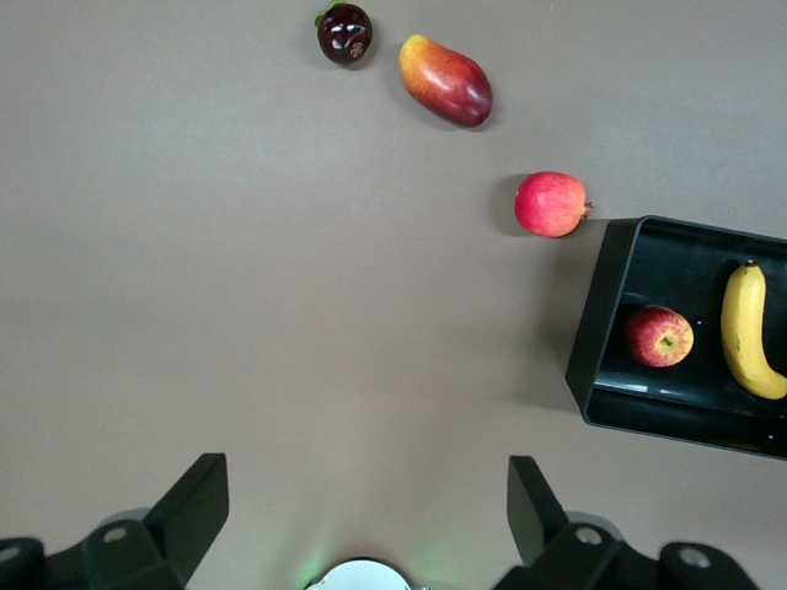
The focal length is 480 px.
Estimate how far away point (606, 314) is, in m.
0.521
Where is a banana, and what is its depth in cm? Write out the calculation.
Position in the image: (748, 332)
Endpoints: (735, 271), (761, 397)
Size in the image = √((761 - 735)² + (397 - 271)²) = 129 px
Physical size ≈ 16.5 cm
Depth = focal length × physical size / size in the image = 480 × 16.5 / 129 = 61.4 cm
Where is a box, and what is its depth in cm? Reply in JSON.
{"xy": [595, 332], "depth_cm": 54.8}
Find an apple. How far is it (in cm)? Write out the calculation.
Position in the image: (659, 336)
Endpoints: (659, 307), (659, 368)
Size in the image = 368 - 307 = 61 px
Physical size ≈ 7.2 cm
Depth = focal length × physical size / size in the image = 480 × 7.2 / 61 = 56.7 cm
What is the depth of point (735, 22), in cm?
53.5
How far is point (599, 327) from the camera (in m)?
0.541
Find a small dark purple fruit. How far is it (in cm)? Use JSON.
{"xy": [344, 33], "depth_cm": 51.1}
